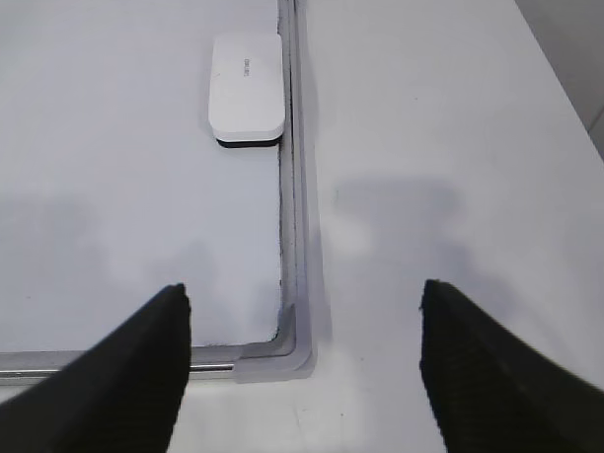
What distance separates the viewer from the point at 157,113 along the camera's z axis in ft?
1.379

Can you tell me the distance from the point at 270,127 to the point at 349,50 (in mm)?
158

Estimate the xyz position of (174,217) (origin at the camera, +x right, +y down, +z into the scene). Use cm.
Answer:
(-9.4, -0.7, 36.0)

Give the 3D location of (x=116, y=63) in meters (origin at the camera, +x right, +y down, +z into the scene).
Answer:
(-0.174, -0.153, 0.456)

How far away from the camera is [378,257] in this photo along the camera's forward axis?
35.1 centimetres

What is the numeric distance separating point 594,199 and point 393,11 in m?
0.287

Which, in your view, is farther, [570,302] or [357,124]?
[357,124]

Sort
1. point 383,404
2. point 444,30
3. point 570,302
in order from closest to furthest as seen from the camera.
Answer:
point 383,404
point 570,302
point 444,30

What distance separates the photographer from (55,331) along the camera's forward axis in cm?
30.7

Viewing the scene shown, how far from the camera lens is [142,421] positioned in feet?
0.292

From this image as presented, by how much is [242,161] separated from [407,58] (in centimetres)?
21.0

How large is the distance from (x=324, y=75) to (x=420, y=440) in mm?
325

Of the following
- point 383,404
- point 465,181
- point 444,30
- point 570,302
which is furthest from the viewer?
point 444,30

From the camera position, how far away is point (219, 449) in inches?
10.97

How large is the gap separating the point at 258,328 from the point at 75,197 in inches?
6.91

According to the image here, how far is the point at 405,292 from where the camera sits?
13.23 inches

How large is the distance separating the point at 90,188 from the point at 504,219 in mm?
319

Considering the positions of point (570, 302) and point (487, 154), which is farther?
point (487, 154)

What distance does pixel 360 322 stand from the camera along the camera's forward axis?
32.3cm

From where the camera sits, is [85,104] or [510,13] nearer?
[85,104]

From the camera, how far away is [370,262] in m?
0.349

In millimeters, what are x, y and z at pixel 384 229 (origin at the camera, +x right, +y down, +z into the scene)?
(62, 2, 365)

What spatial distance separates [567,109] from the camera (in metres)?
0.444
